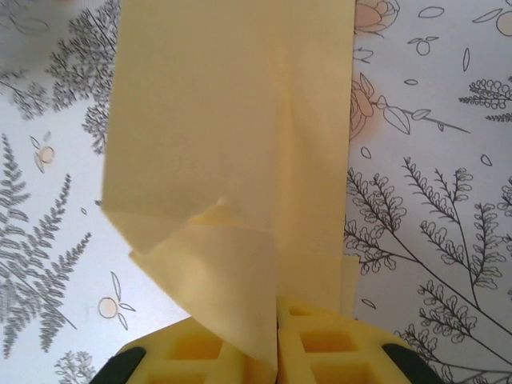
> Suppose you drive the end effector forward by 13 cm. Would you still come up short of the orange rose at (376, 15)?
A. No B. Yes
A.
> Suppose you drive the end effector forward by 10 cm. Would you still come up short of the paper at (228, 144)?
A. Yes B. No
B.
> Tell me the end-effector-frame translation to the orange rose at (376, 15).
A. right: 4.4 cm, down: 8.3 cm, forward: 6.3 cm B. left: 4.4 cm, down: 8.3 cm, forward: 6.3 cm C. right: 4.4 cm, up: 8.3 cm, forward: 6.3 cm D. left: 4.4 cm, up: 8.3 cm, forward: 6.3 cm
C.
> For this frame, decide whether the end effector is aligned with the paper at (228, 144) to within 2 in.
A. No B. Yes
B.
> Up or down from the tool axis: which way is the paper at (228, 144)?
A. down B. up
B.
